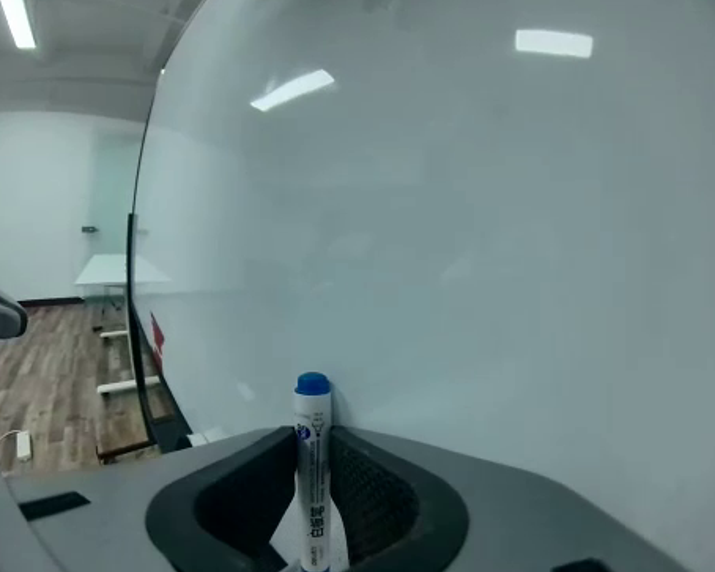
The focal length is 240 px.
Q: the depth at the white marker seen at (314, 487)? Measure in centimetres.
A: The range from the camera to the white marker seen at (314, 487) is 9.1 centimetres.
Q: What's the difference between how far the surface at (265, 194) is and how far the surface at (320, 204) is from the camera? Measure in centimetres.
A: The difference in camera distance, the surface at (265, 194) minus the surface at (320, 204), is 2.4 centimetres.
Q: Estimate the camera's range to the surface at (424, 221). Measure in centimetres.
A: From where the picture was taken, the surface at (424, 221) is about 7.3 centimetres away.
Q: If I'm looking through this camera, how far away is the surface at (218, 156)? Measure in centimetres.
A: In camera coordinates, the surface at (218, 156) has a depth of 16.5 centimetres.
Q: Which of the surface at (290, 169) and the surface at (134, 338) is at the greater distance from the camera?
A: Checking the surface at (290, 169) against the surface at (134, 338), the farther from the camera turns out to be the surface at (134, 338).
Q: How far from the camera would you say the surface at (314, 226) is? Measure in centimetres.
A: The camera is separated from the surface at (314, 226) by 10.0 centimetres.
